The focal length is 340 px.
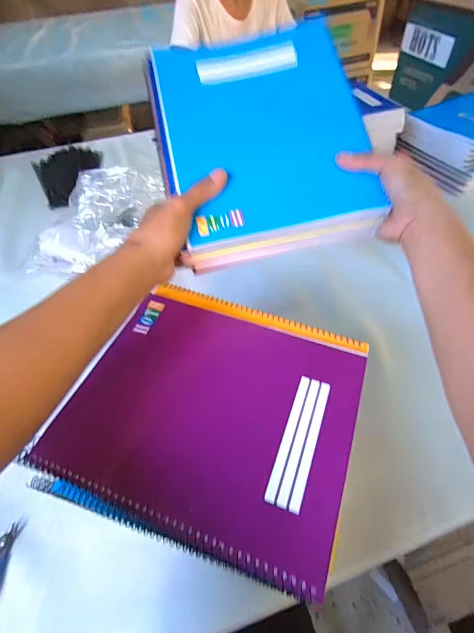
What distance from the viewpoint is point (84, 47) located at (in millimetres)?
1862

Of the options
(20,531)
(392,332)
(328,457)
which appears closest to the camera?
(328,457)

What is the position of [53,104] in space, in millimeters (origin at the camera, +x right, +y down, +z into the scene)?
(-1017, -1173, 1864)

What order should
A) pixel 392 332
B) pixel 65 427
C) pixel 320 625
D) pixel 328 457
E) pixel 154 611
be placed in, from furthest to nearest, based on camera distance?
1. pixel 320 625
2. pixel 392 332
3. pixel 154 611
4. pixel 65 427
5. pixel 328 457

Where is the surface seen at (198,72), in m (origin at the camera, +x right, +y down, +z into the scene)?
(-0.042, -0.269, 0.371)

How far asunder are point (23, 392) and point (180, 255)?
174mm

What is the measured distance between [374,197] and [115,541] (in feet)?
1.533

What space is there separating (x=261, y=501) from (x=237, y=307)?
0.200 metres

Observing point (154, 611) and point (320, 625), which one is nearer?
point (154, 611)

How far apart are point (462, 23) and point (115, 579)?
4.574ft

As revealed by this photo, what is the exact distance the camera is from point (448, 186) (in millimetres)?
801

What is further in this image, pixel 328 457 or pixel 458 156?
pixel 458 156

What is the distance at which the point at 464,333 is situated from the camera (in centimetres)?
26.8

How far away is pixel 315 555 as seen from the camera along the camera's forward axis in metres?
0.225

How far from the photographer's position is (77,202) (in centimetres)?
65.1

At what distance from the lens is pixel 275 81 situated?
38.1 centimetres

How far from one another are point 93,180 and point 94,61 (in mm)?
1649

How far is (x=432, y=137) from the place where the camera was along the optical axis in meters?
0.782

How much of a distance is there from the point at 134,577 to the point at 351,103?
56.0 centimetres

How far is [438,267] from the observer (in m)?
0.292

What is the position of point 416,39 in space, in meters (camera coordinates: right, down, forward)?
(0.542, -0.837, 1.016)

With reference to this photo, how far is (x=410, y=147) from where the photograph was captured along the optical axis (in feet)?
2.747

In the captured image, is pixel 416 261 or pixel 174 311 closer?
pixel 416 261
